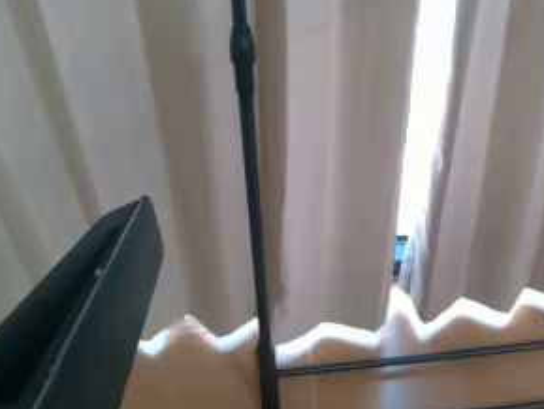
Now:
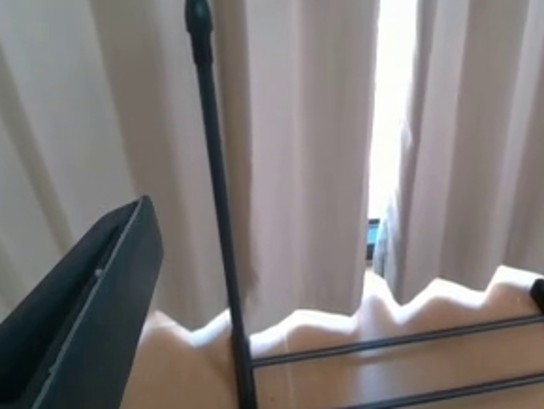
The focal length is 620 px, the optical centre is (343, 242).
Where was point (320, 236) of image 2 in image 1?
[349, 253]
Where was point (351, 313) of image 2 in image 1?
[375, 328]
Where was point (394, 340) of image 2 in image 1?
[417, 357]
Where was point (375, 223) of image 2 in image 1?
[403, 240]
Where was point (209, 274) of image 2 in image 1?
[239, 283]
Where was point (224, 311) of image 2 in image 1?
[252, 320]
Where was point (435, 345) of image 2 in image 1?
[458, 365]
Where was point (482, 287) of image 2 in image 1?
[507, 308]
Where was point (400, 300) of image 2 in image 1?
[424, 318]
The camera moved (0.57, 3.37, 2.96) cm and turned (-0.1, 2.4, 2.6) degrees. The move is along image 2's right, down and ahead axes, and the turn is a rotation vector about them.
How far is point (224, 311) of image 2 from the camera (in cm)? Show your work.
In image 1: (252, 320)
Lens distortion: small
With the camera's turn undone = (252, 320) rotated by (0.1, -2.4, -2.6) degrees = (229, 324)
Disparity in y = 324 − 311 = 13 px
Pixels from centre = 324 − 242 = 82 px
Depth = (focal length × move down − pixels from centre × move ahead) / disparity = (620 × 3.37 − 82 × 2.96) / 13 = (2089.4 − 242.72) / 13 = 1846.68 / 13 = 142.1 cm
